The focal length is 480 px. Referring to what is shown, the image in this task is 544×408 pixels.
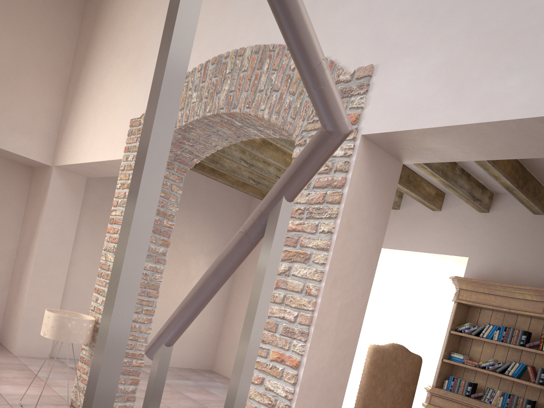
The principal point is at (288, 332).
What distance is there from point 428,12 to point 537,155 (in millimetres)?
806

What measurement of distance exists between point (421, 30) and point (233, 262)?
1819 mm

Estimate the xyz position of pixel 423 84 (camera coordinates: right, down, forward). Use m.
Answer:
(0.60, -1.10, 2.13)

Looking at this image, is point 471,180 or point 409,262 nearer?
point 471,180

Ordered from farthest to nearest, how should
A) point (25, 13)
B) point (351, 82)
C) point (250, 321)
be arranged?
1. point (25, 13)
2. point (351, 82)
3. point (250, 321)

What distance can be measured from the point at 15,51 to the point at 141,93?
82.5 inches

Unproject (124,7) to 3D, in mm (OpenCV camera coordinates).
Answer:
(-1568, -3116, 4610)

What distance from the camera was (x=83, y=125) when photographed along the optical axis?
4984 mm

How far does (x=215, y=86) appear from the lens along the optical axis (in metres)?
3.29

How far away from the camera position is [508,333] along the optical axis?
4377 millimetres

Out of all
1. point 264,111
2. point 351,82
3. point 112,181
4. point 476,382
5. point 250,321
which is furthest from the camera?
point 112,181

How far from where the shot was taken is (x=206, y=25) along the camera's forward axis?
3.50 metres

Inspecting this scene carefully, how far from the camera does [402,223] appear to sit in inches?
219

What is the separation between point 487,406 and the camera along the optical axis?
171 inches

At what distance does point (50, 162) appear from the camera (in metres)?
5.53

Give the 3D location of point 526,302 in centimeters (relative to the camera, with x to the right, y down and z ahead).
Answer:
(209, -27, 423)

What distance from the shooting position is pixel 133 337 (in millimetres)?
4161

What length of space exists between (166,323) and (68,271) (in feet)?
17.7

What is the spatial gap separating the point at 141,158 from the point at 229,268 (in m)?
0.41

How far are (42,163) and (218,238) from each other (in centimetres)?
254

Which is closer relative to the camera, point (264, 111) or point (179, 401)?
point (264, 111)

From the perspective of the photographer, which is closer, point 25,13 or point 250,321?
point 250,321

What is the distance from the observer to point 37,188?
579 cm
